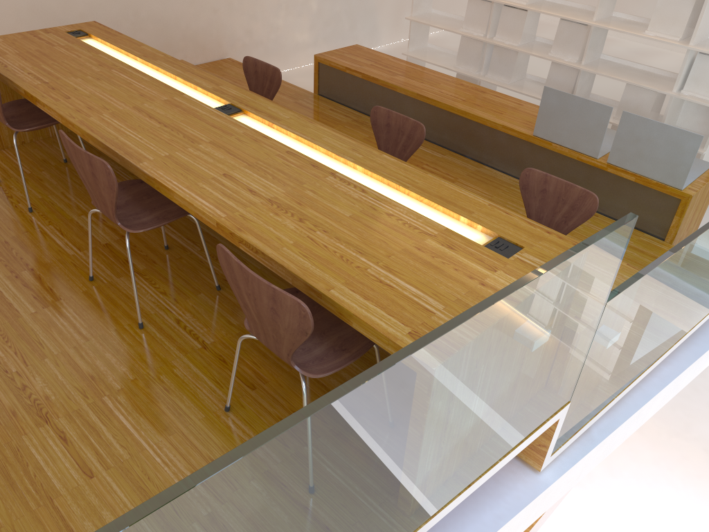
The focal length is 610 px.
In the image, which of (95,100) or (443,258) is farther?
(95,100)

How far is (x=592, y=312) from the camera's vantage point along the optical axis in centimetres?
187

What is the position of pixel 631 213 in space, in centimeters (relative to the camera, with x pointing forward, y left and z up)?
(174, -79, 15)

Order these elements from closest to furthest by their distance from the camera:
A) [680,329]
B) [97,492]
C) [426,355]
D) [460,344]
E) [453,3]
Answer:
1. [426,355]
2. [460,344]
3. [97,492]
4. [680,329]
5. [453,3]

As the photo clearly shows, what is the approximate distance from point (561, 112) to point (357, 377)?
3.18 m

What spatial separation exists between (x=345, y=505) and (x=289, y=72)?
5956 mm

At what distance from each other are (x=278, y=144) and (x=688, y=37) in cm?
352

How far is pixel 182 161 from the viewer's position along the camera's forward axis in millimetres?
2233

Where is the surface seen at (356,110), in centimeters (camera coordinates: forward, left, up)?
(514, -1, 130)

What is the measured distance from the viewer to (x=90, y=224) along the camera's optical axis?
7.97 ft

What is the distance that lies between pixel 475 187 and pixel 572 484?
2.11m

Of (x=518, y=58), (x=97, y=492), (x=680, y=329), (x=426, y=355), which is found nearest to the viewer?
(x=426, y=355)

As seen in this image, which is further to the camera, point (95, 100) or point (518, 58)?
point (518, 58)

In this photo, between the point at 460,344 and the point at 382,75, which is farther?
the point at 382,75

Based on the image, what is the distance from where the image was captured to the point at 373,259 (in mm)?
1785

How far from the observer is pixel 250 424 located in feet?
6.66

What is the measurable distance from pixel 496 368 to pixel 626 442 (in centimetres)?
448

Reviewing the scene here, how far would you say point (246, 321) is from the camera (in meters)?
1.85

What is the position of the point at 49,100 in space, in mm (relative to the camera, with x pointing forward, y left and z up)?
(2633, 1308, 711)

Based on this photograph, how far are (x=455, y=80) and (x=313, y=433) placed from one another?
4234mm

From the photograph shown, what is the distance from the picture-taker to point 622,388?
8.68ft

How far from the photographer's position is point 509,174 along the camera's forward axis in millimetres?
4308

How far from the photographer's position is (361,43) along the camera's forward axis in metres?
7.34
